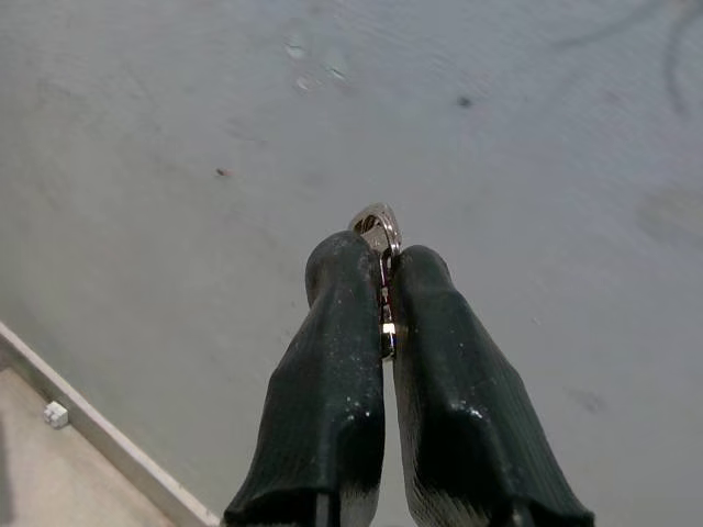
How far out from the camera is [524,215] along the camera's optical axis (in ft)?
1.134

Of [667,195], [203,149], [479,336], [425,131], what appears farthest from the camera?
[203,149]

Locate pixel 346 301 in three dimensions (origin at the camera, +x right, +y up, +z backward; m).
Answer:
(-0.002, -0.008, -0.074)

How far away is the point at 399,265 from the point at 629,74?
28.4cm

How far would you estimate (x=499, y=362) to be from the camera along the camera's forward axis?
0.213 ft

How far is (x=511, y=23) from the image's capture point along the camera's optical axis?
1.030 feet

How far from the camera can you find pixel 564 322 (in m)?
0.356

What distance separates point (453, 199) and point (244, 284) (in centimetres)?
25.9

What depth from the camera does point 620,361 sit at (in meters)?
0.347

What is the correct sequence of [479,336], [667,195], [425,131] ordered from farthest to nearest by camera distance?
[425,131]
[667,195]
[479,336]

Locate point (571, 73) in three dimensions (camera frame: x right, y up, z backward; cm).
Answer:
(14.5, 12.1, -30.6)

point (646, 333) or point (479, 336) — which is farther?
point (646, 333)

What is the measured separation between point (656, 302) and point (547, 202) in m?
0.105

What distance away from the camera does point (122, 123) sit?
0.514 metres

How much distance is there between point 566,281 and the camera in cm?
34.7

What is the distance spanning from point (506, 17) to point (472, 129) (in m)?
0.077

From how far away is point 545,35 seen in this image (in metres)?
0.307

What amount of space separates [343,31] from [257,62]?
0.297 ft

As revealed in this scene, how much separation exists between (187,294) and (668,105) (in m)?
0.508

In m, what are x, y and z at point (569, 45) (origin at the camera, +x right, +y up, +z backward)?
(0.142, 0.138, -0.302)

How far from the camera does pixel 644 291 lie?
1.068ft

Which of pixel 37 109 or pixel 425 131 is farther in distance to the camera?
pixel 37 109

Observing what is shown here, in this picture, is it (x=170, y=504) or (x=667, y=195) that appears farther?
(x=170, y=504)
